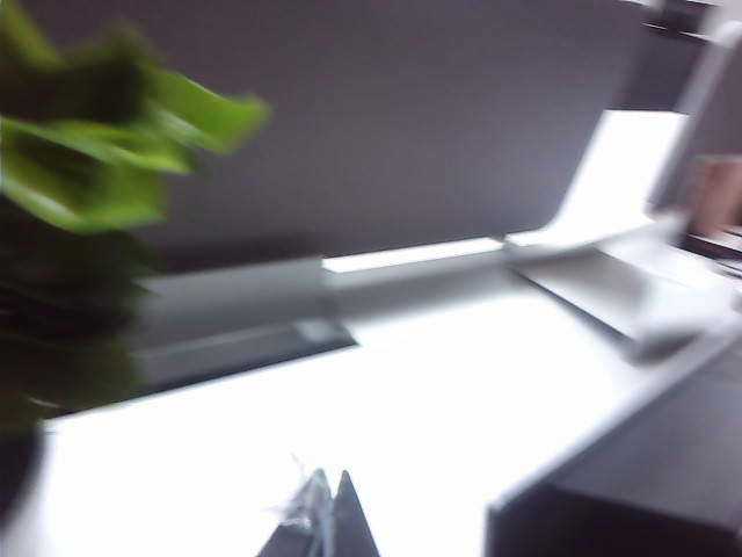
Q: Along the gripper frame's vertical axis, how far is the plant from where the gripper points?
A: Go 9 millimeters up.
Q: how far left or right do the fingers have to go to be in line with the plant
A: Probably 78 millimeters left.
Q: From the fingertips, how far forward (along the gripper axis) is the plant?
A: Looks like 66 millimeters.
